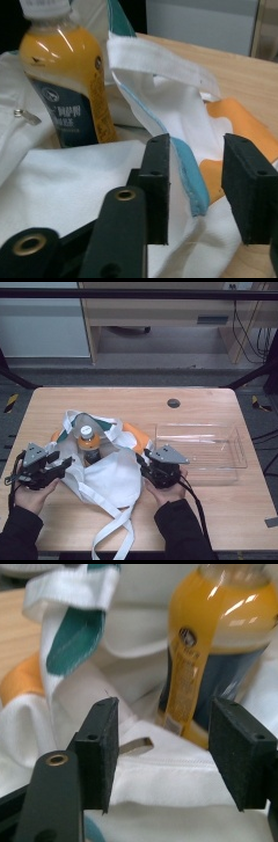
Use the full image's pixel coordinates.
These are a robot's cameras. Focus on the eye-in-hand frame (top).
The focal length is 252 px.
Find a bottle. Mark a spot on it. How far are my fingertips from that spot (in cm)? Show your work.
Where the fingertips would meet: pixel (195, 158), depth ≈ 11.2 cm
Bottle: pixel (66, 74), depth ≈ 17.9 cm
Forward = object depth - fingertip depth = 17.9 - 11.2 = 6.7 cm
Right of the fingertips ≈ -8.7 cm
Down from the fingertips ≈ -5.5 cm
Total distance = sqrt(forward^2 + right^2 + down^2) = sqrt(6.7^2 + (-8.7)^2 + (-5.5)^2) = 12.3 cm
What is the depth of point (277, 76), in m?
0.408
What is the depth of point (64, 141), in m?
0.226
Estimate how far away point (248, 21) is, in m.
1.307
